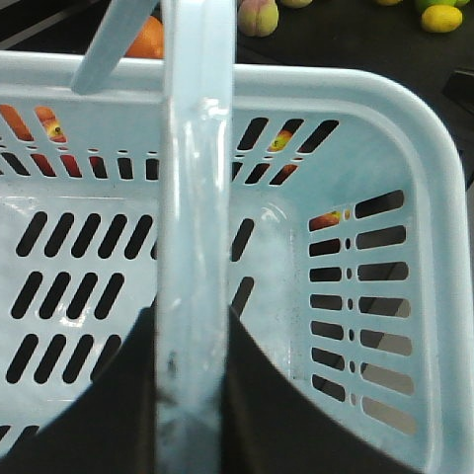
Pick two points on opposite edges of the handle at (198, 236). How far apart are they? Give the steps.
True span ≈ 1.2 cm
Endpoints: (160, 236), (227, 237)
Apparent span = √((227 − 160)² + (237 − 236)²) = 67 px
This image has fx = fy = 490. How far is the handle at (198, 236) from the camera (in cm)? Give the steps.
Depth = focal length × true span / apparent span = 490 × 1.2 / 67 = 8.8 cm
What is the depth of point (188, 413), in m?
0.082
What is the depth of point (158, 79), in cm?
21.0
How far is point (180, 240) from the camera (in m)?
0.089
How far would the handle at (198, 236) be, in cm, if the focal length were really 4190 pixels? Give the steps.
Depth = focal length × true span / apparent span = 4190 × 1.2 / 67 = 75.0 cm
